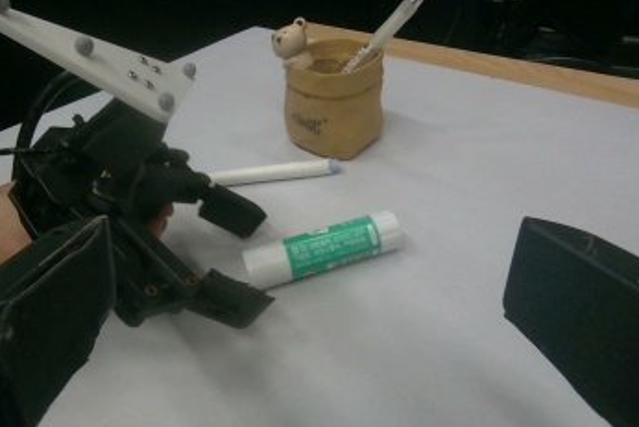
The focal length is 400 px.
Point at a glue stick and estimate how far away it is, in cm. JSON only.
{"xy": [313, 252], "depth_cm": 23.6}
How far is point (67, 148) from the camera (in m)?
0.175
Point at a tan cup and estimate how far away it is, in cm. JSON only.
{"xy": [335, 119], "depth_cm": 31.1}
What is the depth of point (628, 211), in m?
0.247
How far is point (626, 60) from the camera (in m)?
1.525
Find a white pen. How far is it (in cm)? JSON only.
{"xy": [407, 8], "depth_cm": 28.1}
